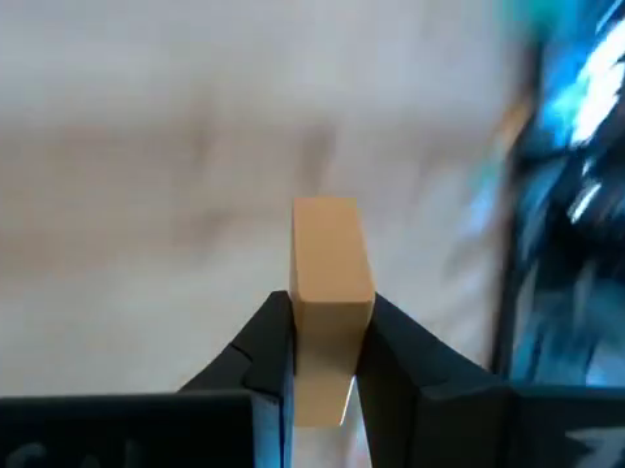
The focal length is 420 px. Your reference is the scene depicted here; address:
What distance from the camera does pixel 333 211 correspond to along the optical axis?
0.105 meters

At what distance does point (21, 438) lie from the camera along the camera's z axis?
1.35 inches

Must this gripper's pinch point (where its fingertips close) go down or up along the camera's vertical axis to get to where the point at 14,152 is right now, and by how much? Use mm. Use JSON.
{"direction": "up", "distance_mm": 53}

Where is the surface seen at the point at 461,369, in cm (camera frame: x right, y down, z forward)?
(2.3, 2.1, 6.7)

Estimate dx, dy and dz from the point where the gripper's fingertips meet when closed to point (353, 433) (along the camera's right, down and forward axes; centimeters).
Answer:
(3.8, 17.3, 29.8)

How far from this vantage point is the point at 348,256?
3.67 inches

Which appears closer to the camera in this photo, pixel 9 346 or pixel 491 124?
pixel 9 346

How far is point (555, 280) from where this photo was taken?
0.669 m

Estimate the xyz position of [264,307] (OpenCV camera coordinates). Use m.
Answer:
(-0.011, 0.016, 0.093)

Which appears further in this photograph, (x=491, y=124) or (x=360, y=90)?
(x=491, y=124)

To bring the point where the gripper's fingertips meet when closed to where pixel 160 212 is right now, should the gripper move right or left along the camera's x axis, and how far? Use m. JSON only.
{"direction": "left", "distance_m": 0.080}

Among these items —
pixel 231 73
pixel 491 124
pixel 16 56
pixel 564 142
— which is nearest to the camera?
pixel 16 56

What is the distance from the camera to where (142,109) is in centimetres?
19.9

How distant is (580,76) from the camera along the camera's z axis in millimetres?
612

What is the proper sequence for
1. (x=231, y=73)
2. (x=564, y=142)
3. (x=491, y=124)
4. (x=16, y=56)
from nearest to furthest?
1. (x=16, y=56)
2. (x=231, y=73)
3. (x=491, y=124)
4. (x=564, y=142)

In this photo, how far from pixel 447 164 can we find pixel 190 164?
33.8 centimetres

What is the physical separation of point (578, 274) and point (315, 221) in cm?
67.6

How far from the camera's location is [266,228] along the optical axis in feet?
0.908

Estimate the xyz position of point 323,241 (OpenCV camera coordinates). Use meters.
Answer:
(0.002, 0.002, 0.096)

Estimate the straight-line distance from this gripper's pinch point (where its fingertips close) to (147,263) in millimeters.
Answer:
136

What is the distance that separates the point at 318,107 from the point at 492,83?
13.90 inches

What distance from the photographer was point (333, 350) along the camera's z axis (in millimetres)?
91

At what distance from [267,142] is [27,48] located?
138 millimetres

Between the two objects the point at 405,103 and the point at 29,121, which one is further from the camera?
the point at 405,103

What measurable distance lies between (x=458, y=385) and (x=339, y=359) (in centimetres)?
3.5

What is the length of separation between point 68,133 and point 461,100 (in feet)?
1.404

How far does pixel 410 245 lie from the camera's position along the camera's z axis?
0.444 m
